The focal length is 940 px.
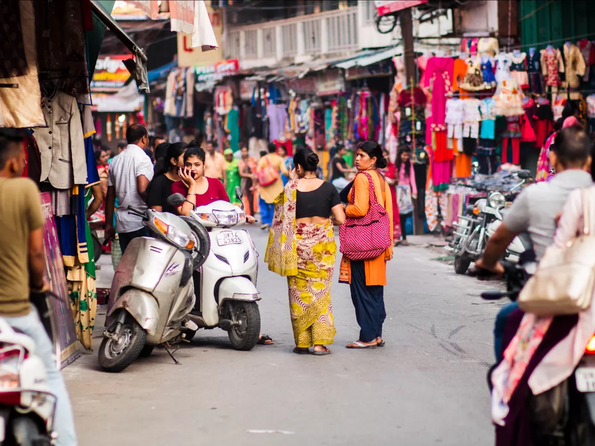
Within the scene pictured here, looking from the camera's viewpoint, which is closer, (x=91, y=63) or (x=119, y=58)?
(x=91, y=63)

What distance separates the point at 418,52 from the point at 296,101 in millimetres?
6100

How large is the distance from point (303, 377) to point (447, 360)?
131cm

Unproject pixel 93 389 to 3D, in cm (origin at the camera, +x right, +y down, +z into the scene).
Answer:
(-143, 117, 665)

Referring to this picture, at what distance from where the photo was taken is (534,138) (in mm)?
16916

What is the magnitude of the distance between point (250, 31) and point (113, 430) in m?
27.8

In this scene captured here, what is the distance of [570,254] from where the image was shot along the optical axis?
393 cm

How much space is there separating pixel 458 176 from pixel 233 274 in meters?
10.3

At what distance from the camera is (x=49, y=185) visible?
750 centimetres

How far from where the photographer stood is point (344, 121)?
75.3ft

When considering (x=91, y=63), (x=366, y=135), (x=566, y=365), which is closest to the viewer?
(x=566, y=365)

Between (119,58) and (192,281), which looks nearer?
(192,281)

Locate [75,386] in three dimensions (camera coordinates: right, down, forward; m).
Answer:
(-1.59, 1.17, 6.75)

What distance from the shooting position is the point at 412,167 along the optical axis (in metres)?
18.3

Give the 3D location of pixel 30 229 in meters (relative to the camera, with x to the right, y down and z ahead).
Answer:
(-1.20, 0.03, 4.23)

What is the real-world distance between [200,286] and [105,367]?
1.26 metres

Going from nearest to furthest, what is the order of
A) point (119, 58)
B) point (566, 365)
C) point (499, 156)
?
1. point (566, 365)
2. point (499, 156)
3. point (119, 58)

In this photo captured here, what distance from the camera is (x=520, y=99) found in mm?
16498

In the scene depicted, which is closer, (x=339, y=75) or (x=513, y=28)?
(x=513, y=28)

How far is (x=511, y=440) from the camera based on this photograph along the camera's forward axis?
14.0 ft

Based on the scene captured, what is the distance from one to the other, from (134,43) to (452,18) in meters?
12.8

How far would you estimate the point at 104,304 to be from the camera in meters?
10.9

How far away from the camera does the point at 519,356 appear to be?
4.16 metres
